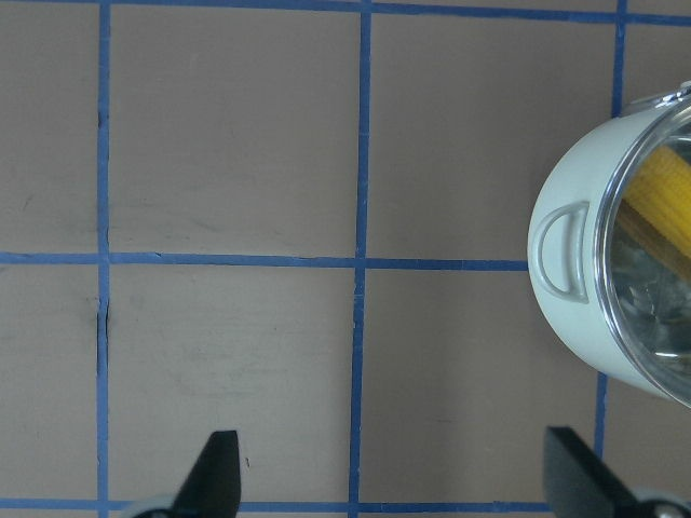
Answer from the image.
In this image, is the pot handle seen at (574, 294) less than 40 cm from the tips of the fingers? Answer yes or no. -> yes
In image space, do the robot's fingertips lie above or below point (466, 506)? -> above
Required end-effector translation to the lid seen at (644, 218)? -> right by 23.3 cm, then up by 6.5 cm, then forward by 26.1 cm
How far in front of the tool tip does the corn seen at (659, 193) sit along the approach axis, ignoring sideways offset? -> 23.6 cm
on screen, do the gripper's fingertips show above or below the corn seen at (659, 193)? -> below
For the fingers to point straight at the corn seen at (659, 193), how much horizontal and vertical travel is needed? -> right by 22.9 cm, then up by 8.5 cm
